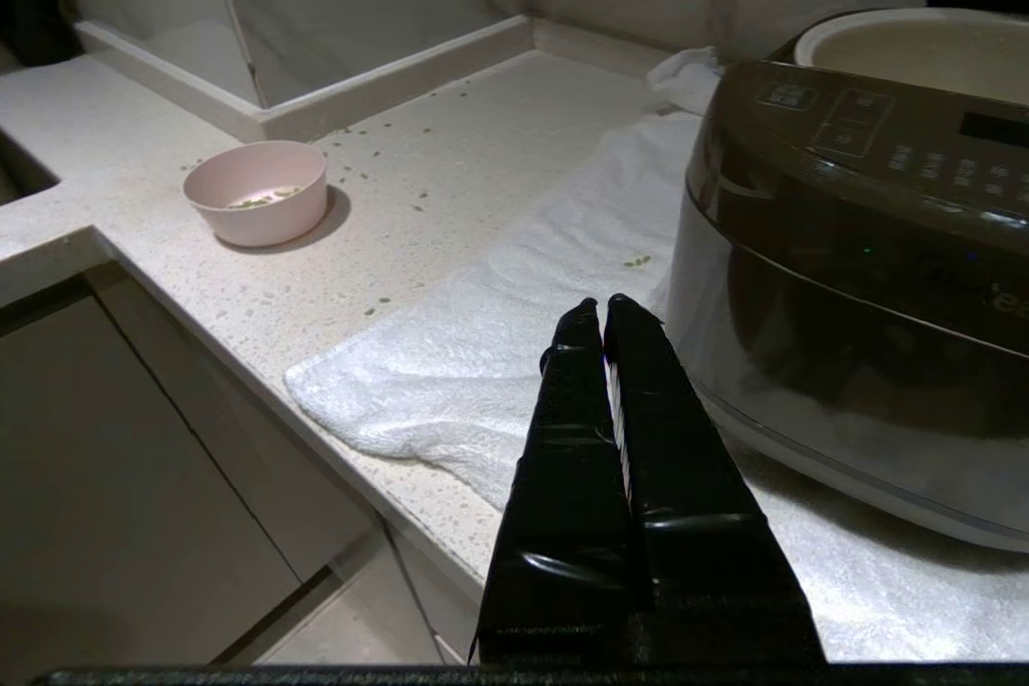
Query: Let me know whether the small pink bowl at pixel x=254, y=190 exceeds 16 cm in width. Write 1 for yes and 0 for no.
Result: 0
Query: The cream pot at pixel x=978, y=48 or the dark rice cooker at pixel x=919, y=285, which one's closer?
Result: The dark rice cooker.
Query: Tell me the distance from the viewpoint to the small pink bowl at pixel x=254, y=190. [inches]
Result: 23.1 in.
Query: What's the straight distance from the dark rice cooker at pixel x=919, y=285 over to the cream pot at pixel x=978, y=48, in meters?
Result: 0.311 m.
